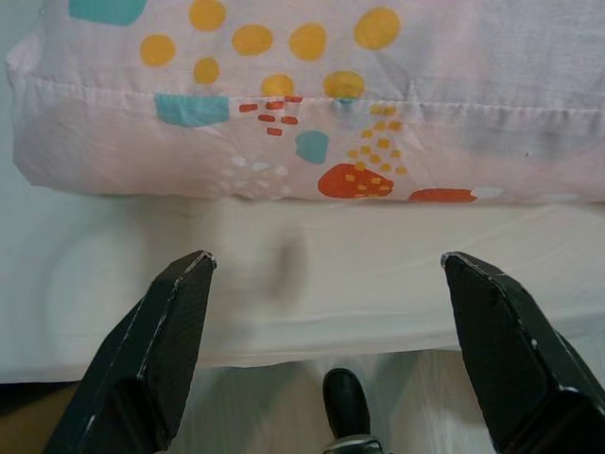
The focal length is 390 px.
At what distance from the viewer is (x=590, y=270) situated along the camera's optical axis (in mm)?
236

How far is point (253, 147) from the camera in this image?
0.190m

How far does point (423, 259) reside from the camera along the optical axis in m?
0.253

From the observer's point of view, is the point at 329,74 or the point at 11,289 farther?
the point at 11,289

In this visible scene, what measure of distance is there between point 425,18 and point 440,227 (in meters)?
0.139

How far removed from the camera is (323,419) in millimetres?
655

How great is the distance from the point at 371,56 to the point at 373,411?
2.111 ft

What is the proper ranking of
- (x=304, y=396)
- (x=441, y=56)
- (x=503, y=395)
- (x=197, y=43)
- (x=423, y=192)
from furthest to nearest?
(x=304, y=396)
(x=423, y=192)
(x=197, y=43)
(x=441, y=56)
(x=503, y=395)

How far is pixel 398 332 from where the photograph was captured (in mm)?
261

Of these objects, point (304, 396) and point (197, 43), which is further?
point (304, 396)

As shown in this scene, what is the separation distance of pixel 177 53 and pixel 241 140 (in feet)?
0.157

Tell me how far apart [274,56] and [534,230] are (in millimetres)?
193

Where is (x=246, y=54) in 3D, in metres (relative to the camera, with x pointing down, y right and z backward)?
(-0.074, -0.025, -0.167)

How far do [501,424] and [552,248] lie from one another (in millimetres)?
202

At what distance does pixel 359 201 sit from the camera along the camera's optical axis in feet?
0.854

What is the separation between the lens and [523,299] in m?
0.080

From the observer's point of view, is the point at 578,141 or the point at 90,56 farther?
the point at 90,56

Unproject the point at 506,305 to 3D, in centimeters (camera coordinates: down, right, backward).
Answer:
(1.7, 4.2, -7.9)

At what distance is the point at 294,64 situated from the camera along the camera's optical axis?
0.165 metres

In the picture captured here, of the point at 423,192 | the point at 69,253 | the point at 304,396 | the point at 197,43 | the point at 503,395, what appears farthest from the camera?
the point at 304,396

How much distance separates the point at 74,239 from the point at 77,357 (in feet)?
0.303

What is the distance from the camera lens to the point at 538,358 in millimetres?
68

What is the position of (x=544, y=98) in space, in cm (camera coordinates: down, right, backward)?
(-4.8, 9.3, -14.7)
